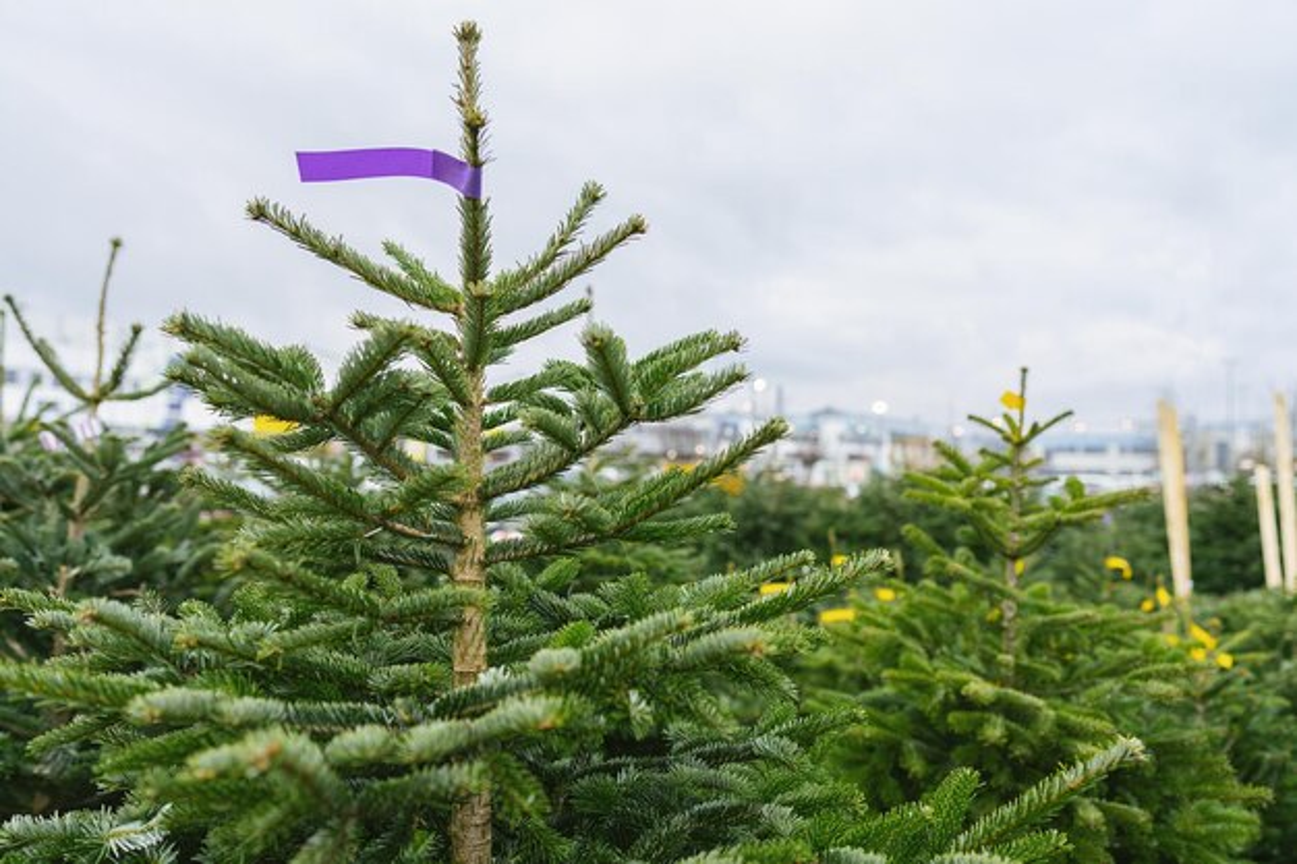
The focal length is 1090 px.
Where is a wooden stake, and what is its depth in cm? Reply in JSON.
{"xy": [1175, 500], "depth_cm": 343.0}
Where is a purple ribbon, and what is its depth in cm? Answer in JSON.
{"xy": [392, 166], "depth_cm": 140.4}
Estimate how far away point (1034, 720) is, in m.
2.024
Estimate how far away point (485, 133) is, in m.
1.397
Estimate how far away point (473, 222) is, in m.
1.424
